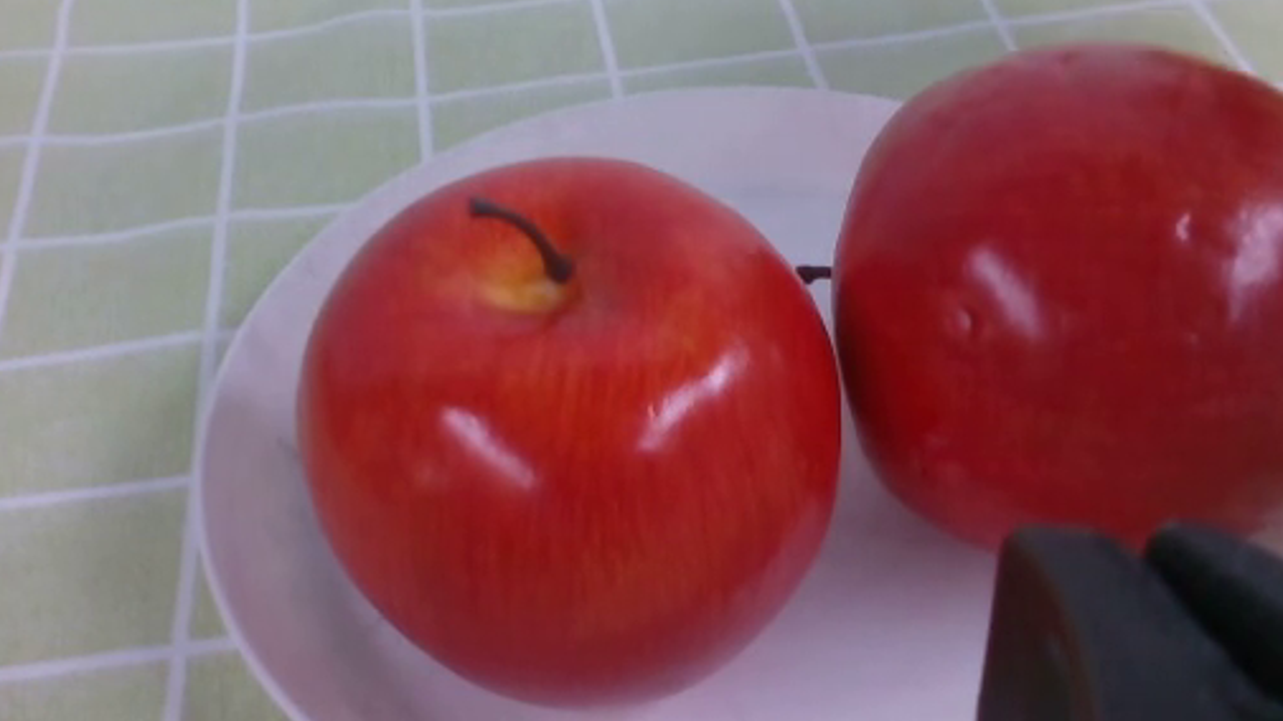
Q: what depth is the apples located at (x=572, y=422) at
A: About 7.8 in.
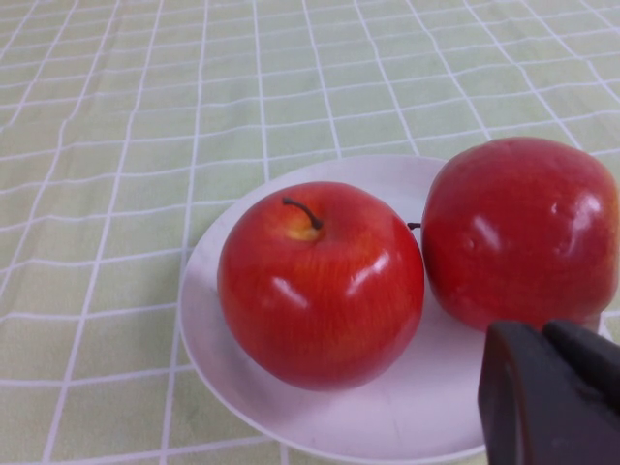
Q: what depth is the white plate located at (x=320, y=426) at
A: About 9.2 in.
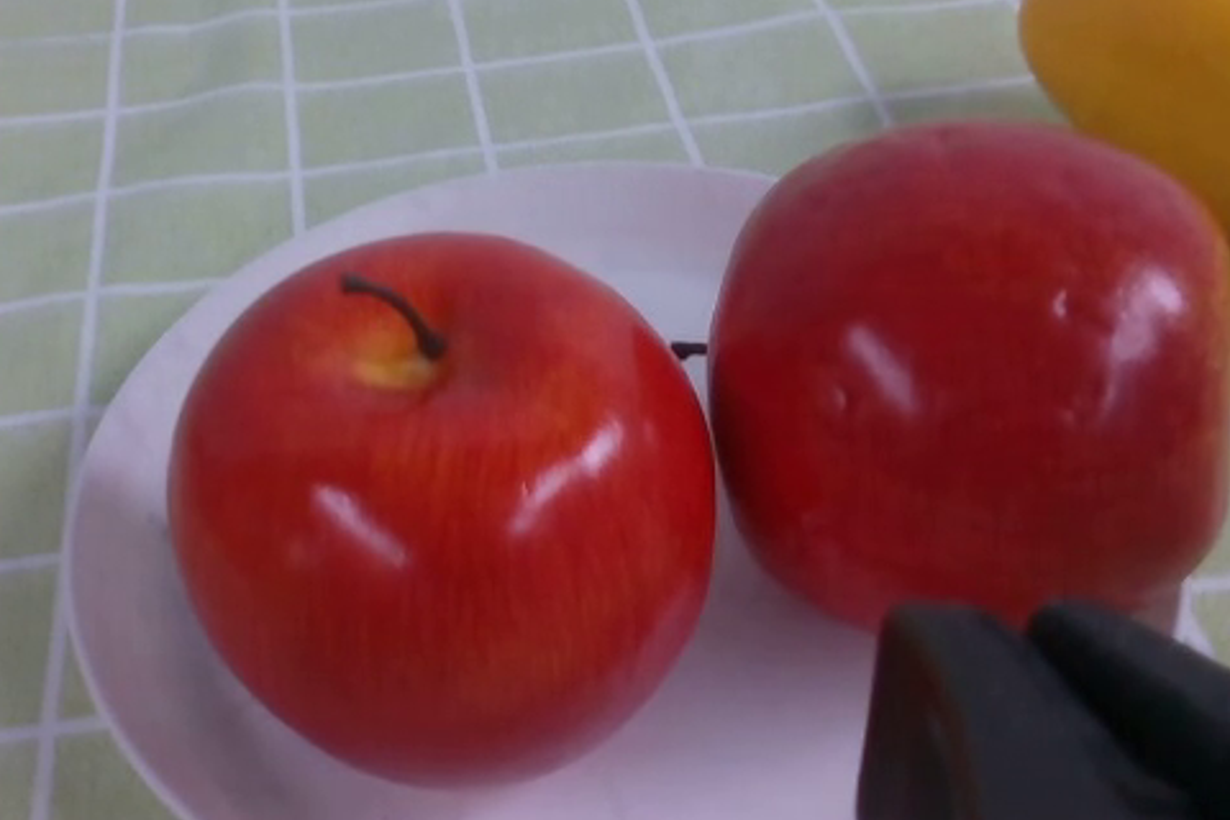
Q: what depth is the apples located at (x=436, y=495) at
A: About 7.9 in.
